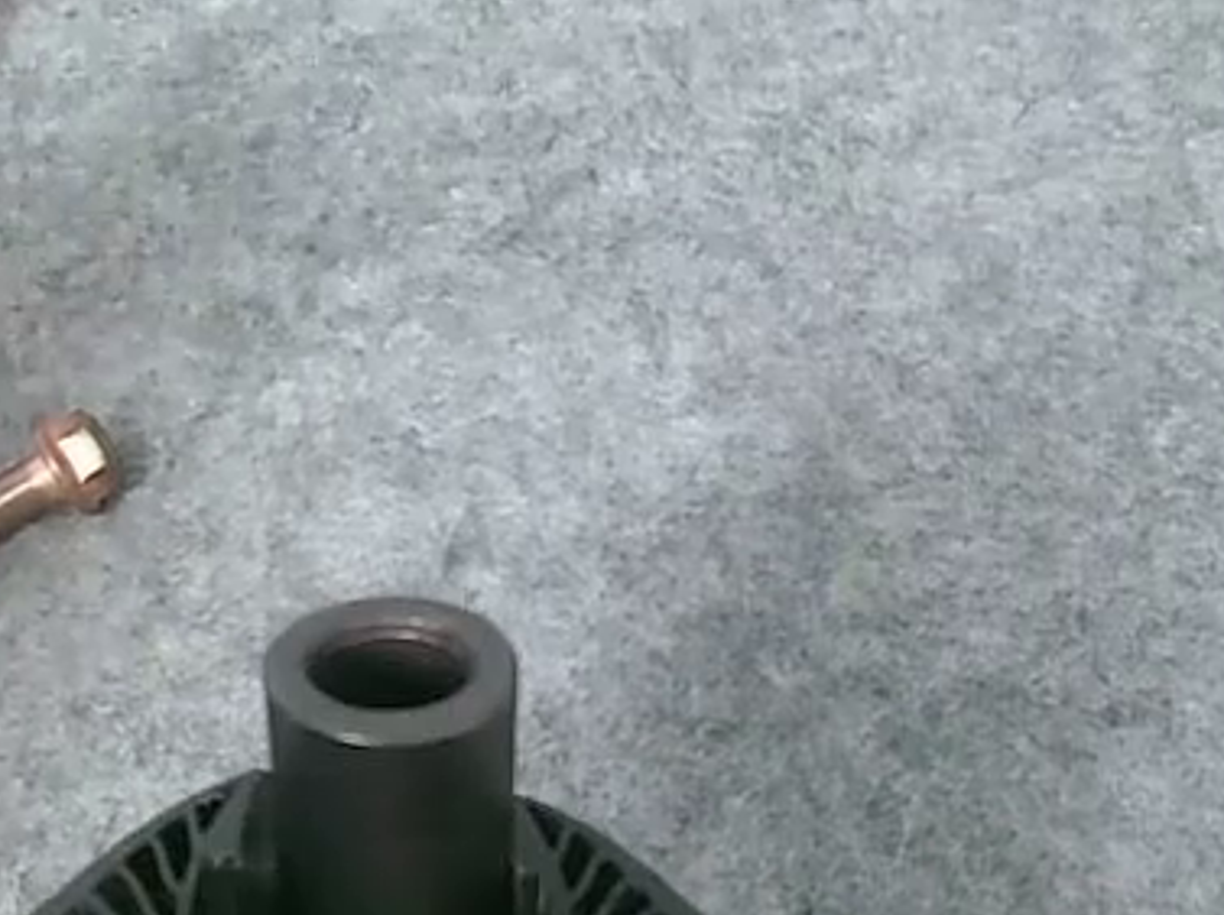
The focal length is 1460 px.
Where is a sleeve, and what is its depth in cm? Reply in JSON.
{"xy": [391, 747], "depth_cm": 10.8}
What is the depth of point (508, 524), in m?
0.256
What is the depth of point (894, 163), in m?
0.278
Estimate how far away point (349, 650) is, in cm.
12.3
